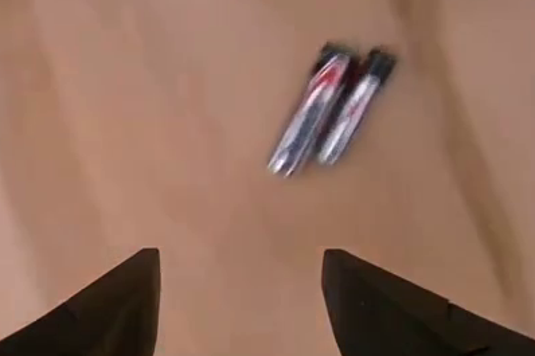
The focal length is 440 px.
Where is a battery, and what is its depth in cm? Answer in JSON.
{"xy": [338, 61], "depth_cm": 15.7}
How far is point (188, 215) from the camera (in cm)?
18.3
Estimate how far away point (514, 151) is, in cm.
14.5
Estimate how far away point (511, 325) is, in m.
0.148
